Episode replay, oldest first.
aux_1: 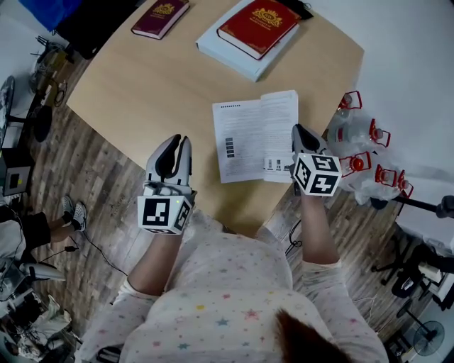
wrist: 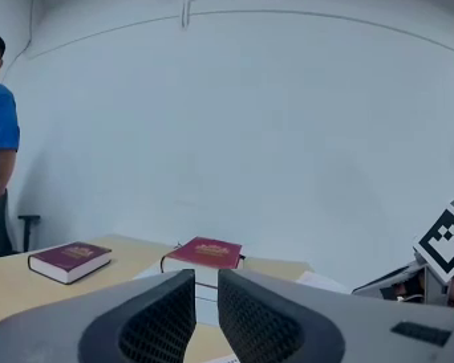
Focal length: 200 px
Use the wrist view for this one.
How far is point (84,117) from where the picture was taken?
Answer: Approx. 101.4 centimeters.
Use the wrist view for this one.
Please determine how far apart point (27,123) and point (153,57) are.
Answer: Approx. 114.9 centimeters.
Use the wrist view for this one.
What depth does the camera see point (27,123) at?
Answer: Approx. 106.6 centimeters.
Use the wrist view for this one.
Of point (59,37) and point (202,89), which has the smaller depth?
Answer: Point (202,89).
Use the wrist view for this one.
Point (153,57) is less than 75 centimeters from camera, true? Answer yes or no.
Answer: No.
